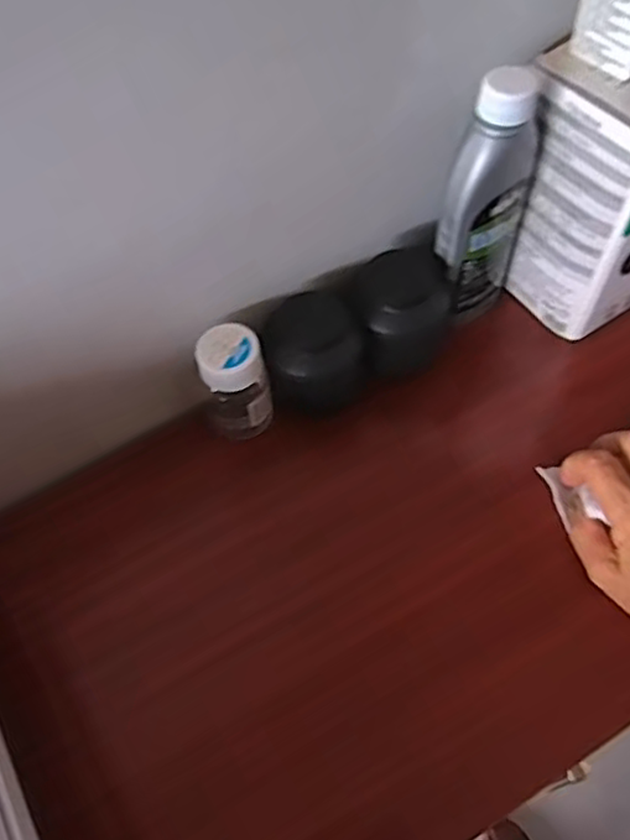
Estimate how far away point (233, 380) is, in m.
0.449
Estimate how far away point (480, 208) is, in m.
0.439
